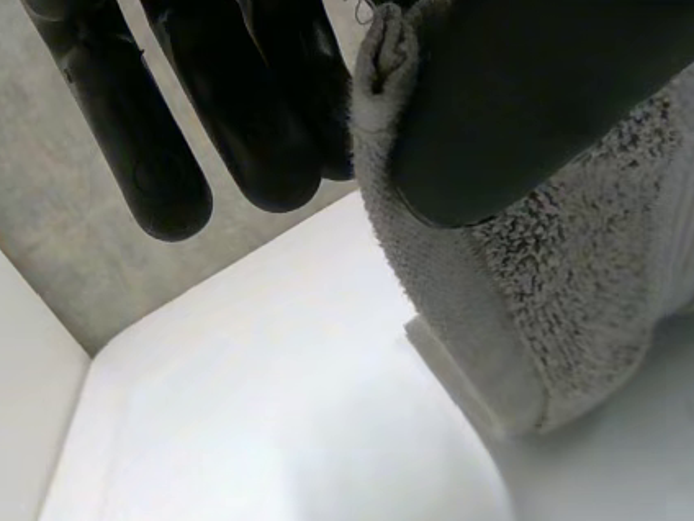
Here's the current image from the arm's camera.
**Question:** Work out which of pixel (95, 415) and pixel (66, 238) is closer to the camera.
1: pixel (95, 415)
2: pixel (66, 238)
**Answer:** 1

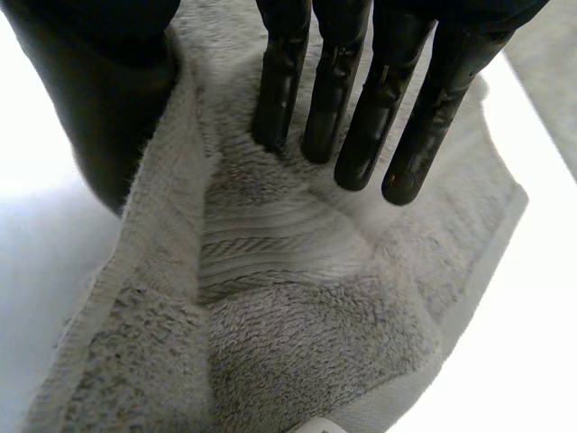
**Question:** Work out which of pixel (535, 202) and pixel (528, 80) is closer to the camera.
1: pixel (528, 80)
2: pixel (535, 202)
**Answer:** 2

